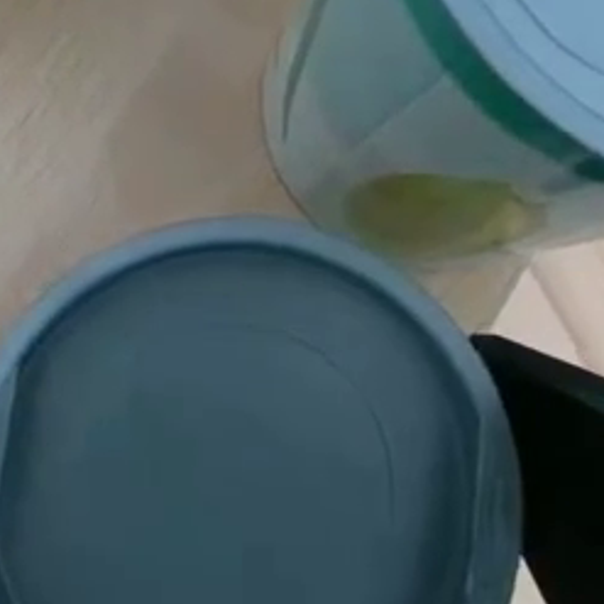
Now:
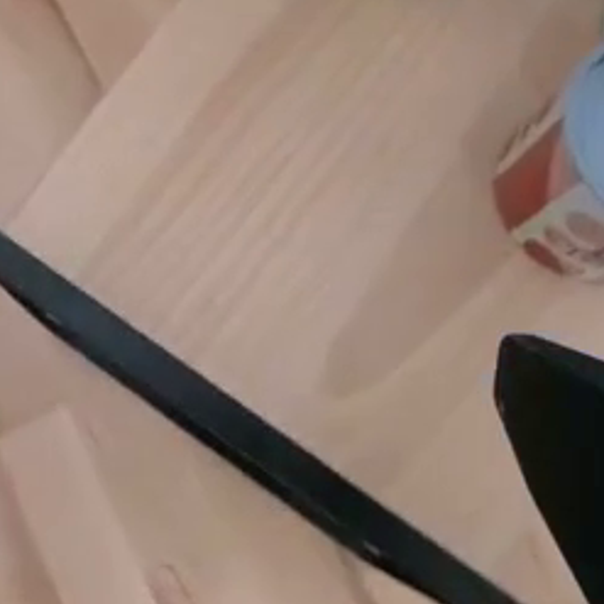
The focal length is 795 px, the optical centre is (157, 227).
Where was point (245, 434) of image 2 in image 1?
out of view
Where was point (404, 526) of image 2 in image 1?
out of view
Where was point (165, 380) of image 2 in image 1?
out of view
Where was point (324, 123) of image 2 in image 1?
out of view
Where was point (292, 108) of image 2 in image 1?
out of view
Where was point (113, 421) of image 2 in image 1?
out of view
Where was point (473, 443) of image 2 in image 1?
out of view
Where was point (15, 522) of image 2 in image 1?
out of view
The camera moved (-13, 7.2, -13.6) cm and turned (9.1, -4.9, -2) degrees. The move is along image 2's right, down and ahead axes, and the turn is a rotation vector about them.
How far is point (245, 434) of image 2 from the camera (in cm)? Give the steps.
Match in image 1: out of view, so can't triangulate
Estimated depth ≈ 22.4 cm
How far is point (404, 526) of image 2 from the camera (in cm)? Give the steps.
Match in image 1: out of view, so can't triangulate
Estimated depth ≈ 21.5 cm
